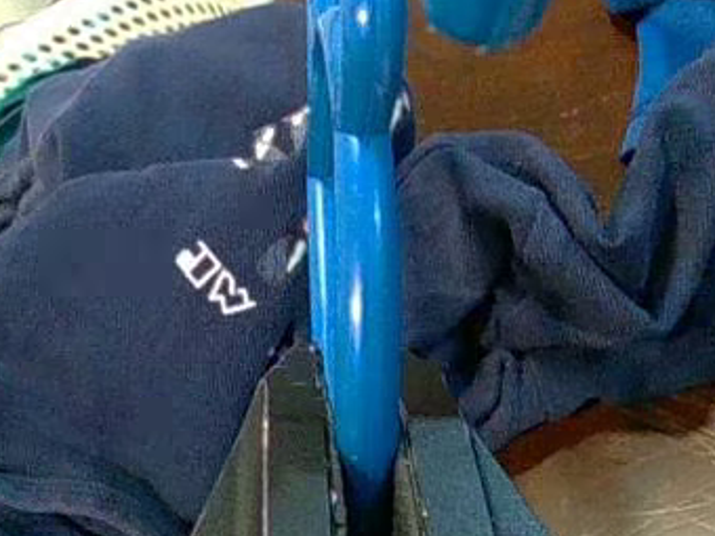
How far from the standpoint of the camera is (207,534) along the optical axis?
0.076 metres

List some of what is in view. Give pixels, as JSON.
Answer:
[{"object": "glossy blue plastic hanger", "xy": [360, 179]}]

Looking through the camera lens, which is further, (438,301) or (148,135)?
(148,135)

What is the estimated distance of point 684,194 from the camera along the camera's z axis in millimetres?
217

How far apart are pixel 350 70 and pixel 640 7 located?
1.019ft

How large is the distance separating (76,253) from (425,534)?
7.97 inches

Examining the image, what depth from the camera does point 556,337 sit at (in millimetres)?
224

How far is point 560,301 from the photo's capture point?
0.213 meters

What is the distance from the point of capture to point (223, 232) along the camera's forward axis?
23.8cm

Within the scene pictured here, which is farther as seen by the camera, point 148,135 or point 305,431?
point 148,135

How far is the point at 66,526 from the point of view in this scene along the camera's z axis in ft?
0.894

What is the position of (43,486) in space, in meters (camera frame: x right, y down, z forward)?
(-0.098, 0.068, 0.258)

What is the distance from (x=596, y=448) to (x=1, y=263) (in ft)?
0.597

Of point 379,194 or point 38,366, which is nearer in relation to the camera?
point 379,194

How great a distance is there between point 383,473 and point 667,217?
0.515 ft

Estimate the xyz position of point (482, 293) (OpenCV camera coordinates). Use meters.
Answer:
(0.031, 0.006, 0.225)

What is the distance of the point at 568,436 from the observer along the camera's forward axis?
0.774ft

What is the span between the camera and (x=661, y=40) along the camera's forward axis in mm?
305
